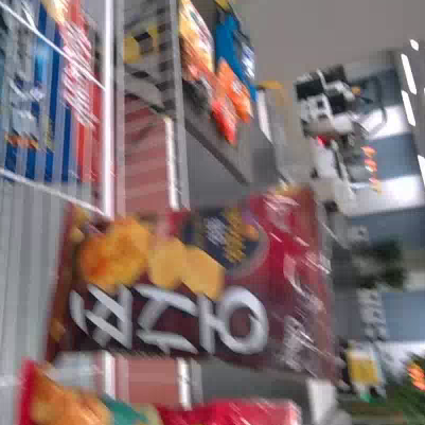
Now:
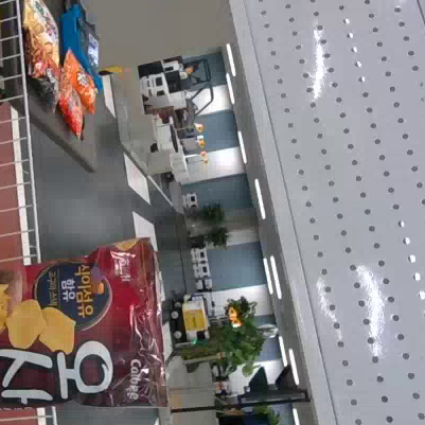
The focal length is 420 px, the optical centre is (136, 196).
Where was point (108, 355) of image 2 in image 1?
[260, 308]
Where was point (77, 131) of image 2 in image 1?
[231, 139]
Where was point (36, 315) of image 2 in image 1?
[180, 255]
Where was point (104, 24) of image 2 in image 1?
[260, 38]
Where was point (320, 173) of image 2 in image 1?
out of view
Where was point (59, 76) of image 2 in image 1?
[214, 84]
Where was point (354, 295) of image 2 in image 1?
out of view
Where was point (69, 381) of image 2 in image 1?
[213, 331]
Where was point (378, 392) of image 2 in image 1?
out of view
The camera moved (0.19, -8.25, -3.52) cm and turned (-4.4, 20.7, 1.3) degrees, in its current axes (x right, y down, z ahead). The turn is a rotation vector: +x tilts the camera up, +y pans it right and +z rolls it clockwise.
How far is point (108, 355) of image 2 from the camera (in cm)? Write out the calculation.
Same point in image 1: (260, 308)
Lens distortion: small
Without the rotation = (260, 308) rotated by (4.4, -20.7, -1.3) degrees = (106, 269)
Parallax in y = 269 - 355 = -86 px
Pixels from centre = 269 - 196 = 73 px
Depth = (focal length * move down - pixels from centre * move ahead) / parallax = (420 * (-8.25) - 73 * (-3.52)) / (-86) = (-3465 - (-256.96)) / (-86) = -3208.04 / (-86) = 37.3 cm
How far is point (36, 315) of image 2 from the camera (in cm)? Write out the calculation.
Same point in image 1: (180, 255)
Lens distortion: small
Without the rotation = (180, 255) rotated by (4.4, -20.7, -1.3) degrees = (27, 224)
Parallax in y = 224 - 315 = -91 px
Pixels from centre = 224 - 196 = 28 px
Depth = (focal length * move down - pixels from centre * move ahead) / parallax = (420 * (-8.25) - 28 * (-3.52)) / (-91) = (-3465 - (-98.56)) / (-91) = -3366.44 / (-91) = 37.0 cm
